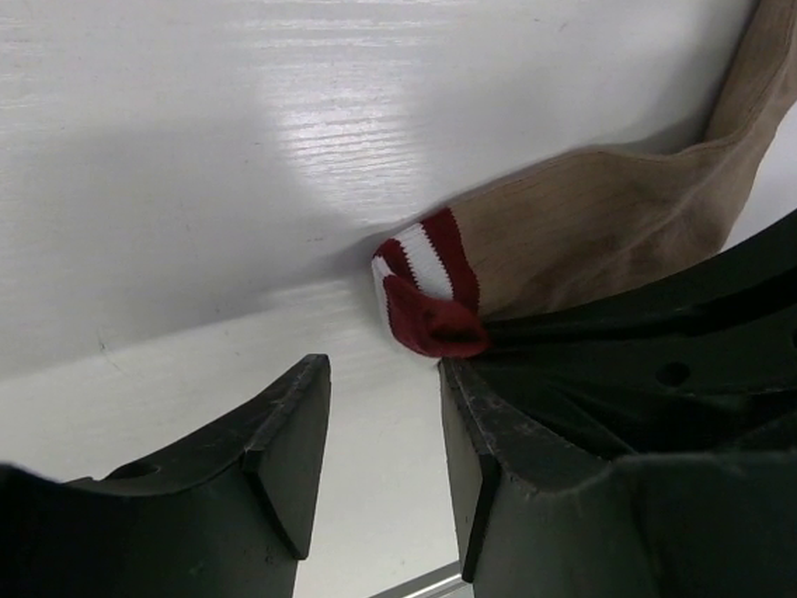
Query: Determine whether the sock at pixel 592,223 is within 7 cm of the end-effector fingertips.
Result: no
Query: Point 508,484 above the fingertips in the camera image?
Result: no
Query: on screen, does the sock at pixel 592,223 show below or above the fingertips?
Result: above
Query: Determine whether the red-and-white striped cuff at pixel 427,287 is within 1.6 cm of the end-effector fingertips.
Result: no
